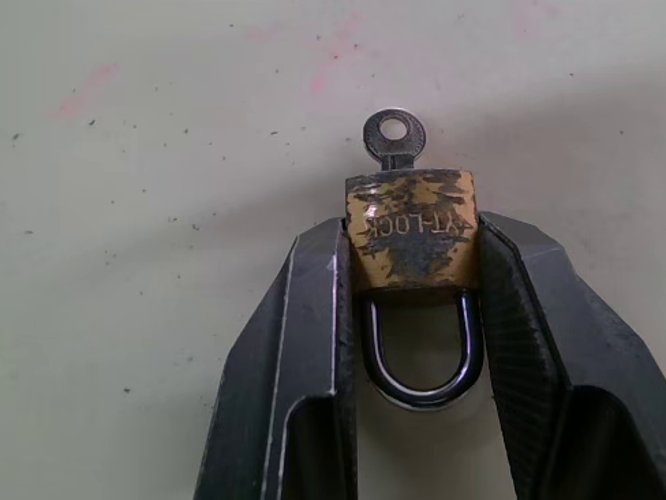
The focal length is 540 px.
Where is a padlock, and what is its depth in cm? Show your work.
Position in the image: (412, 219)
Opposite edges: (406, 113), (421, 410)
Apparent size = √((421 - 406)² + (410 - 113)²) = 297 px
Real size ≈ 5.4 cm
Distance from the camera = focal length × real size / apparent size = 540 × 5.4 / 297 = 9.8 cm
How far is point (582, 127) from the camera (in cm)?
12.2
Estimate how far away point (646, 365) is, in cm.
6.1
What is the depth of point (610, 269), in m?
0.11
